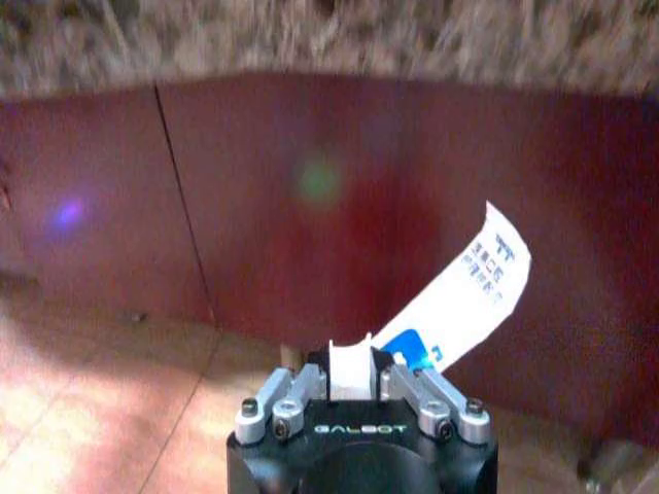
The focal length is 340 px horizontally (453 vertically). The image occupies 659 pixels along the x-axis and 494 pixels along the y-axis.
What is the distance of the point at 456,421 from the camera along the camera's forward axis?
0.121 meters

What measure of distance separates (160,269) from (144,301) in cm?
9.6

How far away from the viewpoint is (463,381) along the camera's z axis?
0.523m

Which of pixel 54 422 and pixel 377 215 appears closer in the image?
pixel 377 215

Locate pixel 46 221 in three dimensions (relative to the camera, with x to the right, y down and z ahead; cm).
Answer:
(-53.0, -4.8, 61.6)

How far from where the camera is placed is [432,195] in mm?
392

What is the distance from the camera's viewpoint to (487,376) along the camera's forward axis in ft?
1.652

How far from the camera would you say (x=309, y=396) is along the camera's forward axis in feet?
0.444

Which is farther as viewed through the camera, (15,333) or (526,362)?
(15,333)

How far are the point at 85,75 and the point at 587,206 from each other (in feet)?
1.672

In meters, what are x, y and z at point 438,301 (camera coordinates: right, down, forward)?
(0.072, 0.023, 0.227)

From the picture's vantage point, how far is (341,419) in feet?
0.399

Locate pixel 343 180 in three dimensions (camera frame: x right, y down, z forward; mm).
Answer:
(14, -70, 416)

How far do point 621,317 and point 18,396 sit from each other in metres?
1.167

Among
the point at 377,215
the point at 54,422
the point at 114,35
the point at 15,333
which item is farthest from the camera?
the point at 15,333

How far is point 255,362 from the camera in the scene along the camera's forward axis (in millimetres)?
833

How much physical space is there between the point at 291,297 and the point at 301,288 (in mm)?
25

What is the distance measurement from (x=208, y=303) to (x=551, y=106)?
54.5 centimetres

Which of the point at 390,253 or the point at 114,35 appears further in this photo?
the point at 390,253

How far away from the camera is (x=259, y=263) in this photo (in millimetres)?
523

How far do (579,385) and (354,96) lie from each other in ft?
1.402

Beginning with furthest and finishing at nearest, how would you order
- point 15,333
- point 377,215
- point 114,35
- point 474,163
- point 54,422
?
point 15,333 → point 54,422 → point 377,215 → point 474,163 → point 114,35

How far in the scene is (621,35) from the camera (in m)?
0.251
